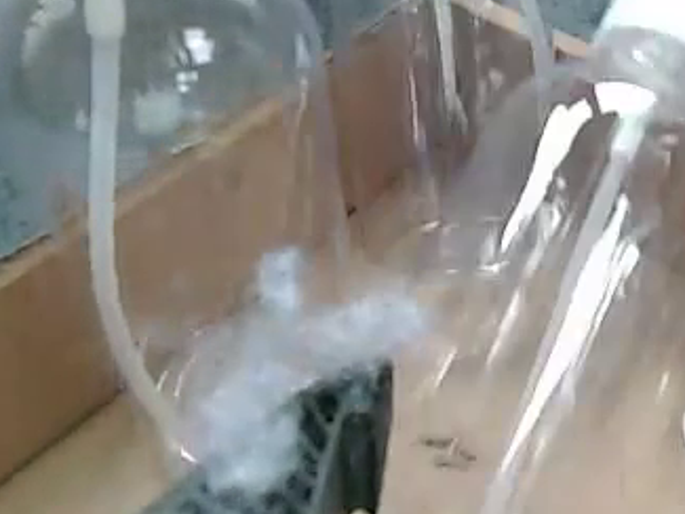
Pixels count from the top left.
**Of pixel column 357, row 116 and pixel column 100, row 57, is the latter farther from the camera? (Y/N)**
N.

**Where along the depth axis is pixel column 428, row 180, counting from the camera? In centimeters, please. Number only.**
21.0

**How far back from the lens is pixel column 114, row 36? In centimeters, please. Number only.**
11.5

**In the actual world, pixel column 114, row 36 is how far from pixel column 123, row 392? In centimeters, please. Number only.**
9.1

